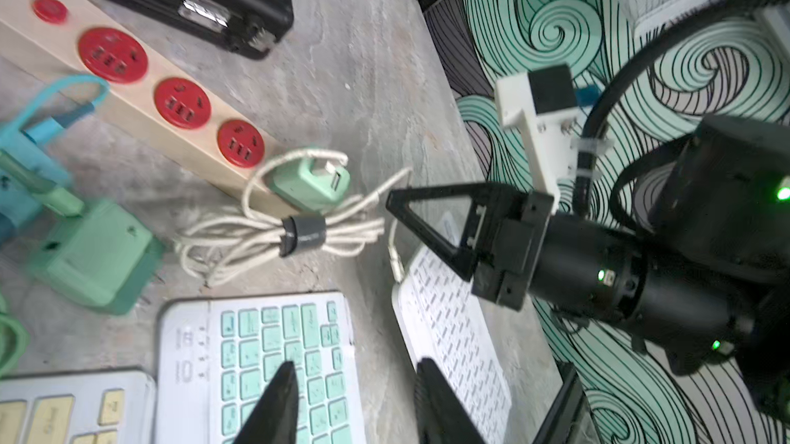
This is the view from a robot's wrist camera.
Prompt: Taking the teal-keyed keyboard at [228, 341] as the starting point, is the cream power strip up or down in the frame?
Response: Up.

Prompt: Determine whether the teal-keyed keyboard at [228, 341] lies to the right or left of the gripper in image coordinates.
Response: Left.

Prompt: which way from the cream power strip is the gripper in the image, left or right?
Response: Right.

